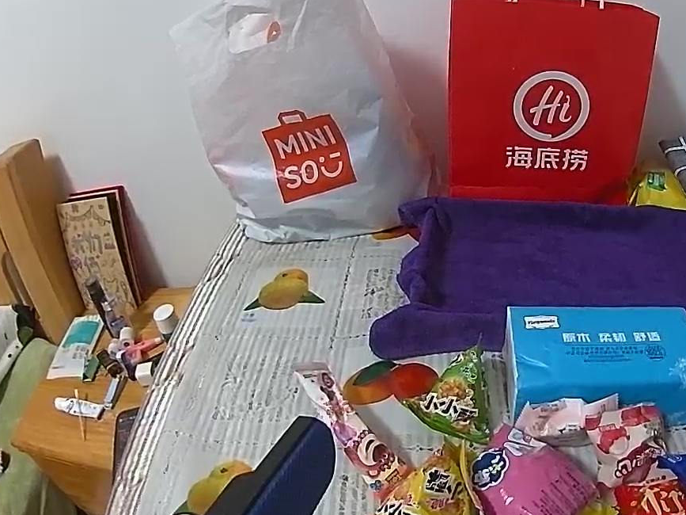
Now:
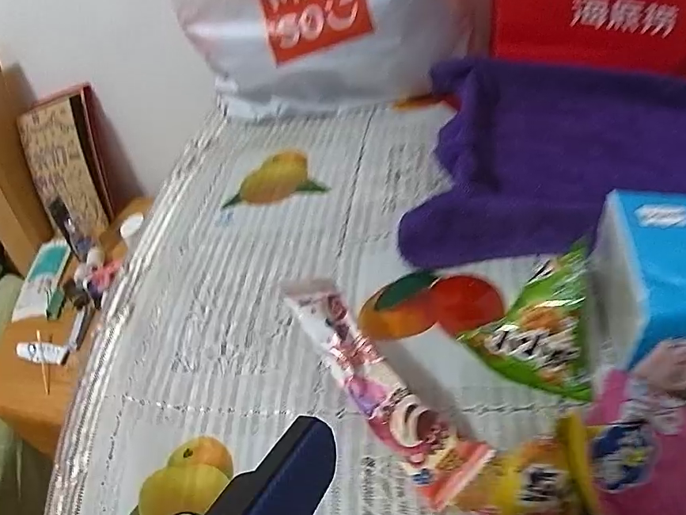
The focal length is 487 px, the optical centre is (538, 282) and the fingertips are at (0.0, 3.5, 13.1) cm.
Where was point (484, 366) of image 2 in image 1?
[420, 421]
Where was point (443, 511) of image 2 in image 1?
[386, 504]
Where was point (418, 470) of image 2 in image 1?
[374, 480]
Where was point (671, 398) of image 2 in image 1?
[536, 442]
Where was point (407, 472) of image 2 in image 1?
[367, 482]
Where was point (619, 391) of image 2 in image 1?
[504, 437]
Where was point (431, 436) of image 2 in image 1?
[382, 460]
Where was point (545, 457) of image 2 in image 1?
[439, 463]
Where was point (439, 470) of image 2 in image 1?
[387, 482]
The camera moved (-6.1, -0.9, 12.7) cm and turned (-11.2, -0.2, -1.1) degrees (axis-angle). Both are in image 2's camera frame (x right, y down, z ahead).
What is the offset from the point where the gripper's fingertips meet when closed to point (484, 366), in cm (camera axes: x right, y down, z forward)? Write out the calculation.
Same point in image 1: (420, 421)
Lens distortion: too large to triangulate
Depth by eye ≈ 24.5 cm
Right of the camera = (x - centre x) × depth / focal length = (484 - 538) × 24.5 / 487 = -2.7 cm
Down from the camera = (y - centre y) × depth / focal length = (366 - 282) × 24.5 / 487 = 4.2 cm
Offset = (right, down, depth) - fingertips = (-2.7, 4.2, 24.5) - (0.0, 3.5, 13.1) = (-2.7, 0.7, 11.4) cm
Between the fingers? no
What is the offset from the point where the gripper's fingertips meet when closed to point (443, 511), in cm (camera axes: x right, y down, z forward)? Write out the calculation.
Same point in image 1: (386, 504)
Lens distortion: too large to triangulate
Depth by eye ≈ 17.7 cm
Right of the camera ≈ -3.8 cm
Down from the camera ≈ 9.1 cm
Offset = (right, down, depth) - fingertips = (-3.8, 9.1, 17.7) - (0.0, 3.5, 13.1) = (-3.8, 5.6, 4.6) cm
Between the fingers? no
